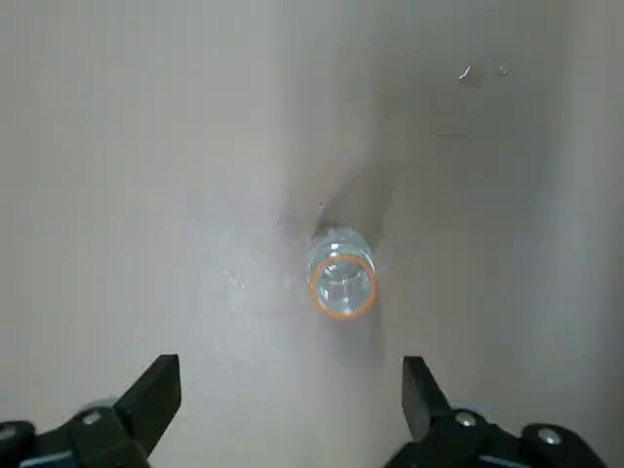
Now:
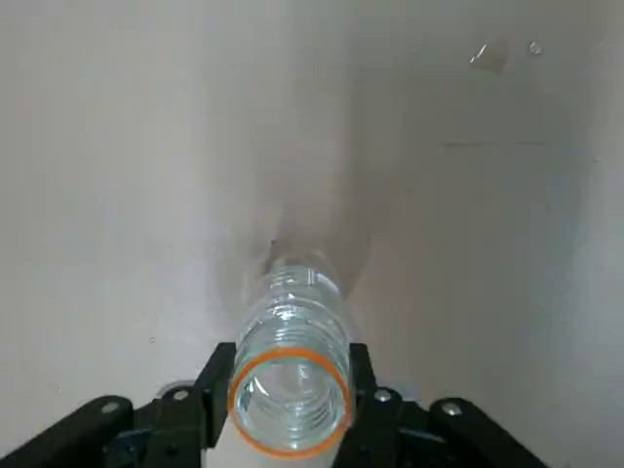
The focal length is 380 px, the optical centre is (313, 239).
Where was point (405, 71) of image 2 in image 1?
[412, 87]
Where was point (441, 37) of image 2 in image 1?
[437, 64]
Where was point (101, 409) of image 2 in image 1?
on the gripper
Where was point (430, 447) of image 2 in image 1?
on the gripper
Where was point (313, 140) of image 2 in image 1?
[349, 136]
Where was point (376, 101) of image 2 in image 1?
[393, 108]
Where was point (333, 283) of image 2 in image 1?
[364, 238]
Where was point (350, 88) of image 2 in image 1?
[374, 99]
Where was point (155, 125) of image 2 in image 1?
[239, 127]
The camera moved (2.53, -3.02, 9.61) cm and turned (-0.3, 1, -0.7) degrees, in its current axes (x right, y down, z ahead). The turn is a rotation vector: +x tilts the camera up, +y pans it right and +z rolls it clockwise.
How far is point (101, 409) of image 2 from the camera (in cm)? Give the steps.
Match in image 1: it moves with the camera, so can't triangulate
Estimated depth ~ 10.0 cm
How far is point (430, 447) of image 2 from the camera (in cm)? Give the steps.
Match in image 1: it moves with the camera, so can't triangulate
Estimated depth ~ 9.6 cm
